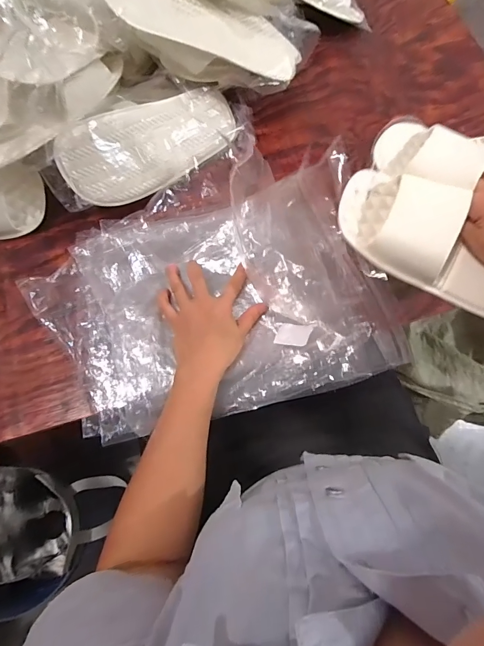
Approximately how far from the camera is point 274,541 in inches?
10.52

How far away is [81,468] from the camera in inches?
45.18

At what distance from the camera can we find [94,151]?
48.2 centimetres

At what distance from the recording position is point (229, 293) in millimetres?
496

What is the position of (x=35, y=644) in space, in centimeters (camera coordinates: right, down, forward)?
(-15.6, 24.2, 27.8)

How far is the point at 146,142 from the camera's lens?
0.507 meters

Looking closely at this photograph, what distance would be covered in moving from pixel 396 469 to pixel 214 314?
0.264 metres

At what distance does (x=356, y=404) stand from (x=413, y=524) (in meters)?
0.281

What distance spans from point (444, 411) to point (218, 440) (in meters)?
0.790

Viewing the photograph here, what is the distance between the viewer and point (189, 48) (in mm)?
491

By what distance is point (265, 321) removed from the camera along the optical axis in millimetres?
509

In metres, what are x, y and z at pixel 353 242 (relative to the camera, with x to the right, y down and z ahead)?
(0.122, -0.088, 0.406)

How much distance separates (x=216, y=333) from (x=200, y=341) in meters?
0.022

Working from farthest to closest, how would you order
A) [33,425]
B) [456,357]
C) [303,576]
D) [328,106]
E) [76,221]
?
[456,357] > [328,106] > [76,221] > [33,425] > [303,576]

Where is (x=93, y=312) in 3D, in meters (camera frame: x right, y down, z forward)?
(-0.198, -0.015, 0.494)

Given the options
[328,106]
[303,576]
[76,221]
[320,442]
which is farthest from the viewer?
[328,106]

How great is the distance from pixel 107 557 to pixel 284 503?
19.3cm

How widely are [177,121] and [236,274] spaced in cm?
23.4

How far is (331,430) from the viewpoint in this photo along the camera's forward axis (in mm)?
509

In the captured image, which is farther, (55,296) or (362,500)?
(55,296)

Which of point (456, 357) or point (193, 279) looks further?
point (456, 357)

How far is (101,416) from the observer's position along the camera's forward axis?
0.453 m

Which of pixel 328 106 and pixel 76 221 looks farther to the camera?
pixel 328 106
